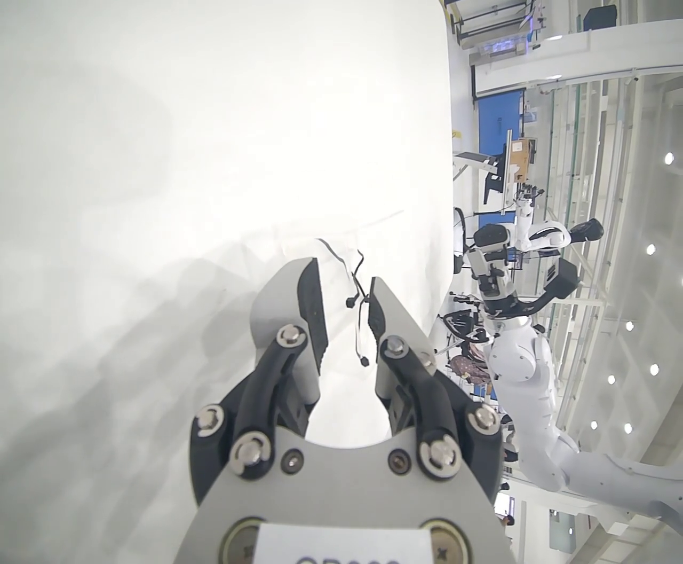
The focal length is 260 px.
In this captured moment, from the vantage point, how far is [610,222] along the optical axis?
4.351 meters

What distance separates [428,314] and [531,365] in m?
0.190

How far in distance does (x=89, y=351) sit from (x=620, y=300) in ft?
21.932

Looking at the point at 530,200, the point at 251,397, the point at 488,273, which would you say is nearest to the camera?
the point at 251,397

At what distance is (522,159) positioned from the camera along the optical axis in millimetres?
1918

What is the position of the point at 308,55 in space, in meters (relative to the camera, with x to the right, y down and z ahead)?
(-0.025, -0.143, 0.155)

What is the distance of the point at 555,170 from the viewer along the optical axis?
182.74 inches

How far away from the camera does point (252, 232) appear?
132 millimetres

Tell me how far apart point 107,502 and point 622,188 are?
6593 mm

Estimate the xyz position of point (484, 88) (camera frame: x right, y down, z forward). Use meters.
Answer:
(2.323, -3.283, 4.129)

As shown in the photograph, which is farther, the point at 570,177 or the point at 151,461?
the point at 570,177

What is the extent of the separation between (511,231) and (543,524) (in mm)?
6021

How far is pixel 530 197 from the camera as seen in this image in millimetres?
2152

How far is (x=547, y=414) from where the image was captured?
459 millimetres

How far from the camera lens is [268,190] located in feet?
0.456

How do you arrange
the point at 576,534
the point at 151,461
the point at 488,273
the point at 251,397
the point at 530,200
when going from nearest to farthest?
1. the point at 251,397
2. the point at 151,461
3. the point at 488,273
4. the point at 530,200
5. the point at 576,534

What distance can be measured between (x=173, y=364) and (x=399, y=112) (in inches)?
13.07

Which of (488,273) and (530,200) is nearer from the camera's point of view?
(488,273)

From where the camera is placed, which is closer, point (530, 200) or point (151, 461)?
point (151, 461)

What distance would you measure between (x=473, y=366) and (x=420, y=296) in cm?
285.4

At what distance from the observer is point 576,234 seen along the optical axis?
2.118 metres

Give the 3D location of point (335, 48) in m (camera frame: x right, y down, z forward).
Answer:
(-0.008, -0.171, 0.180)

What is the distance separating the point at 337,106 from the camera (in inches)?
7.42
